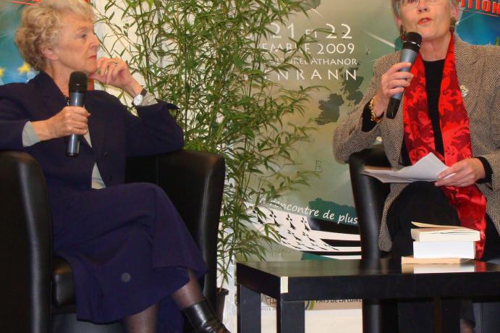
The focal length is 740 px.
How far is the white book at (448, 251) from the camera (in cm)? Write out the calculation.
Edges: (413, 249), (476, 250)
Real size ≈ 16.5 cm
Size in the image = √((476 - 413)² + (250 - 249)²) = 63 px
Depth = focal length · real size / size in the image = 740 · 16.5 / 63 = 193.8 cm
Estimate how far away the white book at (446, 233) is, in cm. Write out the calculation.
Edges: (411, 230), (481, 237)
Real size ≈ 18.4 cm
Size in the image = √((481 - 411)² + (237 - 230)²) = 70 px
Depth = focal length · real size / size in the image = 740 · 18.4 / 70 = 194.5 cm
